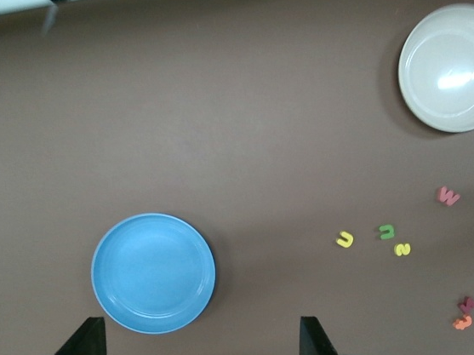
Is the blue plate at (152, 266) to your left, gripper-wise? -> yes
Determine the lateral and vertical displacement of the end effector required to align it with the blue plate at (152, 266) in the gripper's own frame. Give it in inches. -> left by 4.3 inches / down by 3.3 inches
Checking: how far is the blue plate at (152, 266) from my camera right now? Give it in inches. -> 21.5 inches
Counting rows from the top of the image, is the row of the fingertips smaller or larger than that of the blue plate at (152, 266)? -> larger
